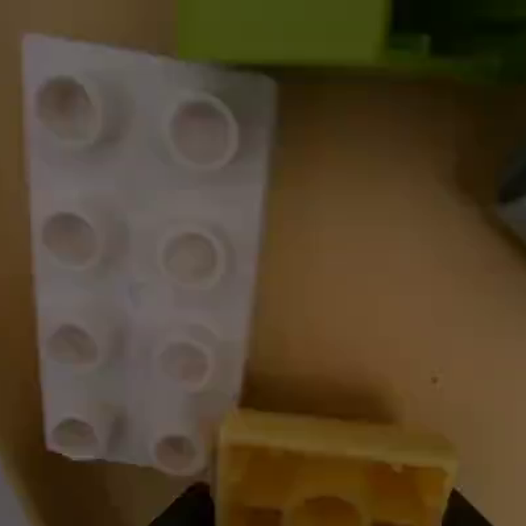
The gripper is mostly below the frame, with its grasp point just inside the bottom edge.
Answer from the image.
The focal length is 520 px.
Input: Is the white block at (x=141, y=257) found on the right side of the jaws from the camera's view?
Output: nope
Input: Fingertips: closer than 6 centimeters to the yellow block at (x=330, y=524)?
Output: yep
